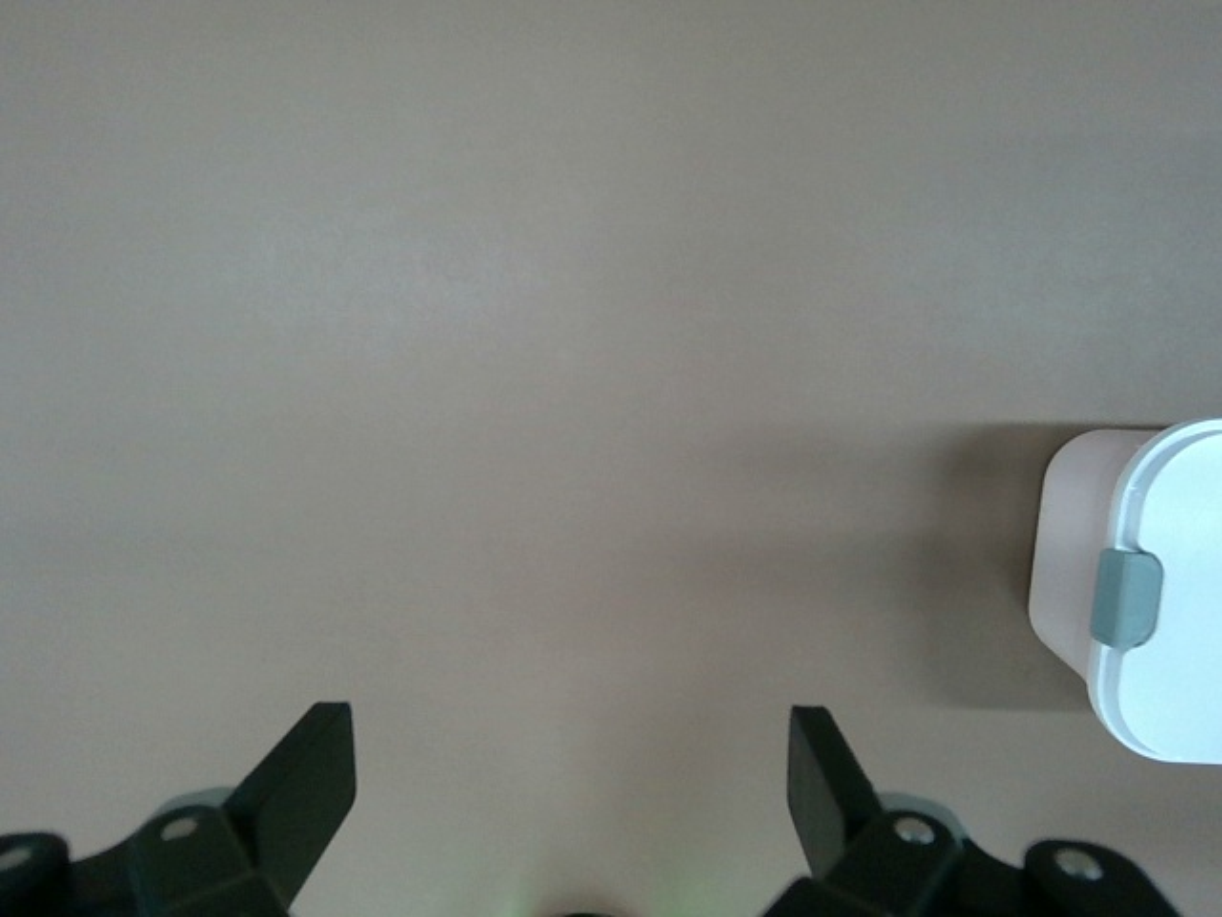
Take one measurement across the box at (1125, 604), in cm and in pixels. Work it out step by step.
Physical size ≈ 21.7 cm
Endpoints: (1125, 430), (1125, 744)
Apparent size = 744 - 430 = 314 px
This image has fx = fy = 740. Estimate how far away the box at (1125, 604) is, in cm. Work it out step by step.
Depth = focal length * physical size / apparent size = 740 * 21.7 / 314 = 51.1 cm
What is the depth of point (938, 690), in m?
0.646
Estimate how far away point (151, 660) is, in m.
0.649
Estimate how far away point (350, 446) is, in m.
0.620
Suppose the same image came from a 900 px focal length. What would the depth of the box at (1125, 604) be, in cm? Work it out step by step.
Depth = focal length * physical size / apparent size = 900 * 21.7 / 314 = 62.2 cm
